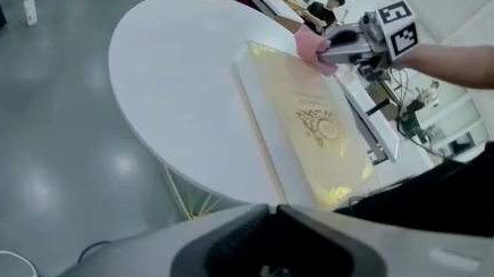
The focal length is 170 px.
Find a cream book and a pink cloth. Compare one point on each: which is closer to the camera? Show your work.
Cream book: at (315, 151), depth ≈ 19.1 cm
Pink cloth: at (309, 44), depth ≈ 28.2 cm
Comparison: 19.1 < 28.2
Closer: cream book
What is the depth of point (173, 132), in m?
0.153
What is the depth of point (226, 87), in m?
0.228
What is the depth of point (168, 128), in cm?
15.1
